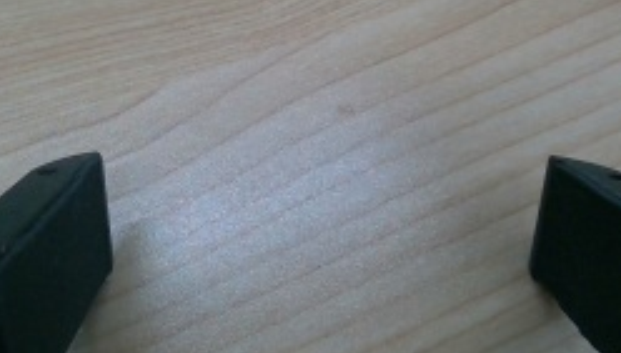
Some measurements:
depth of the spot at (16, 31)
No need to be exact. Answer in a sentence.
The z-distance from the camera to the spot at (16, 31) is 5in.

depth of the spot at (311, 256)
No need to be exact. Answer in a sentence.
The z-distance from the camera to the spot at (311, 256) is 4in.

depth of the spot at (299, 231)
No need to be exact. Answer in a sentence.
The z-distance from the camera to the spot at (299, 231) is 4in.

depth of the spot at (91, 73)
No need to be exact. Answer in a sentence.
The z-distance from the camera to the spot at (91, 73) is 5in.

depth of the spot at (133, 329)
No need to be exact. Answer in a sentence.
The z-distance from the camera to the spot at (133, 329) is 4in.

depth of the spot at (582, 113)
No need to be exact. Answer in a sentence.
The z-distance from the camera to the spot at (582, 113) is 5in.

